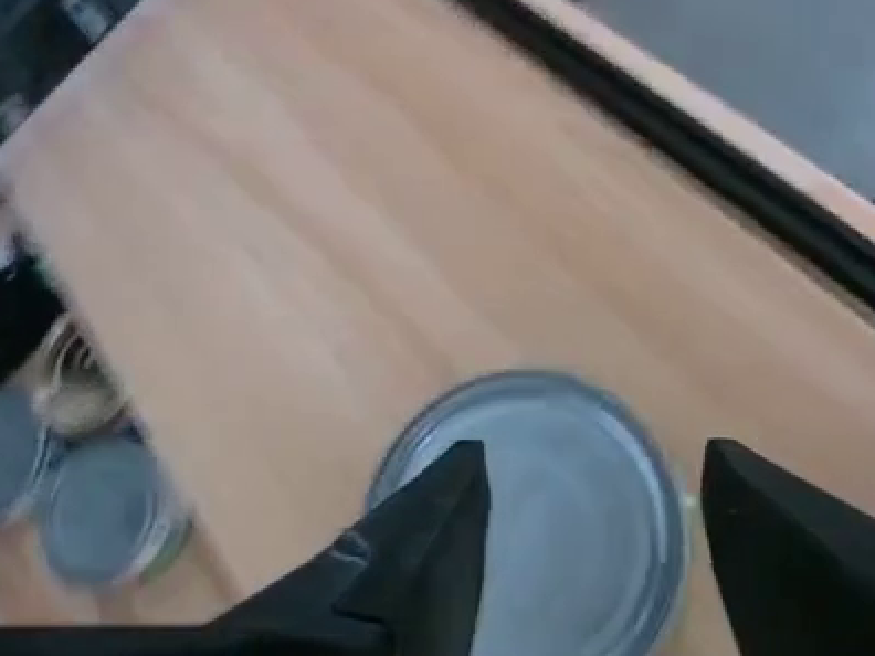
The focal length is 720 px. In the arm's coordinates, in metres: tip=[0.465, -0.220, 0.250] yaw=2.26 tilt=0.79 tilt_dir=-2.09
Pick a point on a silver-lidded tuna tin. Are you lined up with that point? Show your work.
Silver-lidded tuna tin: pixel (116, 522)
Where the gripper would land if lowered straight down: (682, 533)
Error right in the image ≈ -0.338 m
Error up in the image ≈ 0.035 m
Image right, in the arm's axes = (cos(yaw), sin(yaw)) = (cos(2.26), sin(2.26)) = (-0.636, 0.772)
Image up, in the arm's axes = (-sin(yaw), cos(yaw)) = (-0.772, -0.636)
Move = error right × image right + error up × image up = -0.338 × (-0.636, 0.772) + 0.035 × (-0.772, -0.636) = (0.188, -0.283) m
Goal = tip + move = (0.465, -0.220) + (0.188, -0.283) = (0.653, -0.503) m
Distance to move = √(0.188² + (-0.283)²) = 0.340 m
Lined up (within 0.02 m)? 0.340 ≥ 0.02, so no
